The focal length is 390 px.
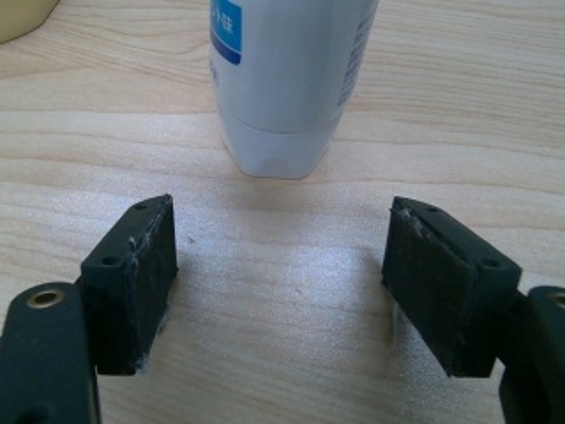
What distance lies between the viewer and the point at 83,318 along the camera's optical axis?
0.056m

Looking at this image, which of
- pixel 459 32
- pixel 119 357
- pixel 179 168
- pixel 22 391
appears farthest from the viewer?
pixel 459 32

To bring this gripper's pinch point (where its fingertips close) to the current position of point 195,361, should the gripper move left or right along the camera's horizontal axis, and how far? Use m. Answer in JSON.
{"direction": "left", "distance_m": 0.021}

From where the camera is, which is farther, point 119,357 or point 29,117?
point 29,117

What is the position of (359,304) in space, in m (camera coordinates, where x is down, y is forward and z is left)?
(0.025, 0.106, -0.020)

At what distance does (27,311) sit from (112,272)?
1.4 centimetres

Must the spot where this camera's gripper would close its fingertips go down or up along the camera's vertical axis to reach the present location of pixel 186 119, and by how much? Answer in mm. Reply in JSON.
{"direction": "up", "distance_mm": 39}

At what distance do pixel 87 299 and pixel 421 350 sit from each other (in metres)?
0.082

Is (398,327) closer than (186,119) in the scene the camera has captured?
Yes

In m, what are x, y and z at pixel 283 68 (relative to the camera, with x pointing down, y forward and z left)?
(-0.030, 0.081, 0.000)

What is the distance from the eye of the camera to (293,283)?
10.7cm

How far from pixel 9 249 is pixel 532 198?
0.160 metres

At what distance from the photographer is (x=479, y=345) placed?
0.071 meters

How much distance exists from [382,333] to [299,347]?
0.022m

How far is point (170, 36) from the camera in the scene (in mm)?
153

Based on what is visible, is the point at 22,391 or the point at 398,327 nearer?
the point at 22,391

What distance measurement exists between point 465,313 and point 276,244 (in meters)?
0.055

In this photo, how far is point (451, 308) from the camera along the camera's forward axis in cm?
7.2

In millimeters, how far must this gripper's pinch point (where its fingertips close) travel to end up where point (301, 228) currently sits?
7

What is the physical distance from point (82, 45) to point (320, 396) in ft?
0.501

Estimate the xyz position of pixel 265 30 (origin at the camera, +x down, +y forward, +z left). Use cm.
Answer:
(-3.5, 7.4, 0.3)

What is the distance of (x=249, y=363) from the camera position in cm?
9.6

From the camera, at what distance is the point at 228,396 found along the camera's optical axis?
92 mm

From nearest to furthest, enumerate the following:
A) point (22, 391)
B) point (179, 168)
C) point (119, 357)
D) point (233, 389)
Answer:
point (22, 391) → point (119, 357) → point (233, 389) → point (179, 168)

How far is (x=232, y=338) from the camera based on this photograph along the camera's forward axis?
0.324ft

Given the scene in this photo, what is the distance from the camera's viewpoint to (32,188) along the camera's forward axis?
11.4cm

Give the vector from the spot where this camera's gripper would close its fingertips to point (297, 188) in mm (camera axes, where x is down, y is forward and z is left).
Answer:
(-14, 9, -5)
